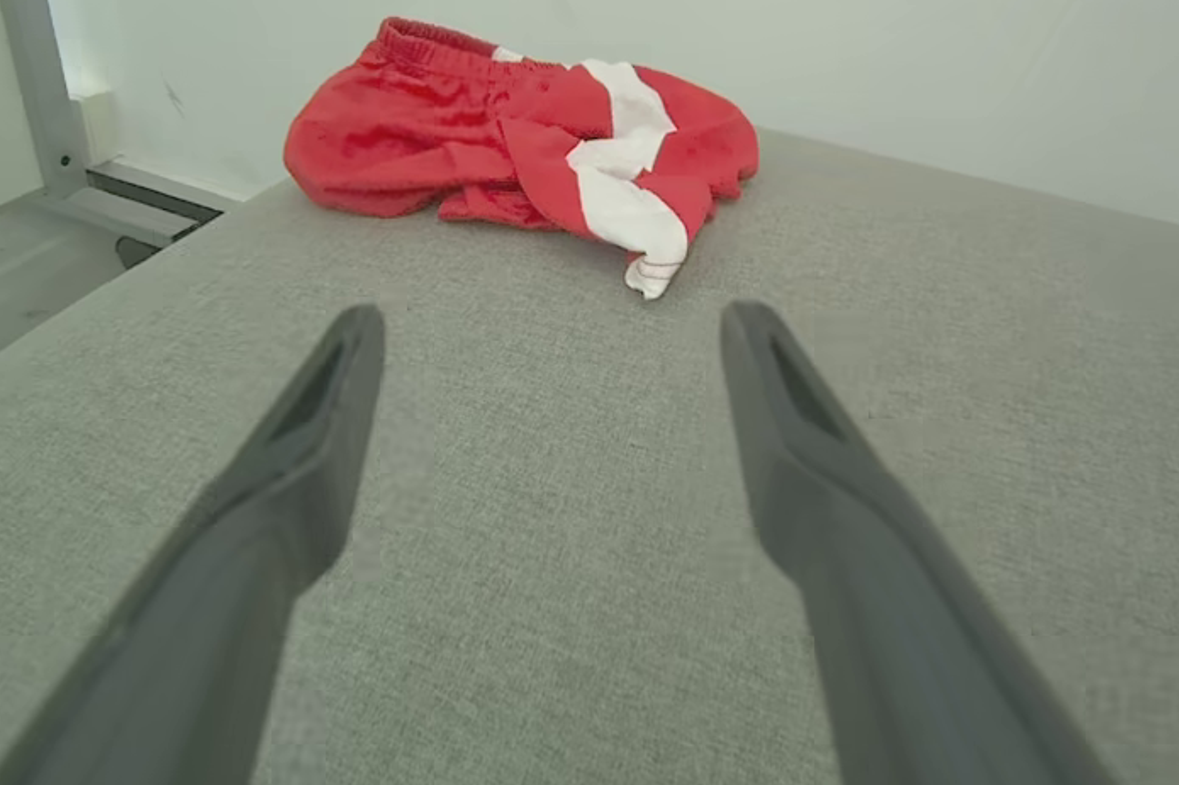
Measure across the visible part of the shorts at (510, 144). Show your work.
True span ≈ 20.9 cm
Opposite edges: (318, 90), (718, 202)
Span in pixels = sqrt((718 - 318)^2 + (202 - 90)^2) = 415 px
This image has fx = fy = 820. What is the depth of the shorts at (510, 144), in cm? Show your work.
Distance from the camera = focal length * true span / span in pixels = 820 * 20.9 / 415 = 41.3 cm
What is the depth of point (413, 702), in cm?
20.7
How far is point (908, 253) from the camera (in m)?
0.383
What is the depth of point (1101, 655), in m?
0.219
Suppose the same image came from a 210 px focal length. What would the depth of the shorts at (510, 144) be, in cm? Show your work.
Distance from the camera = focal length * true span / span in pixels = 210 * 20.9 / 415 = 10.6 cm
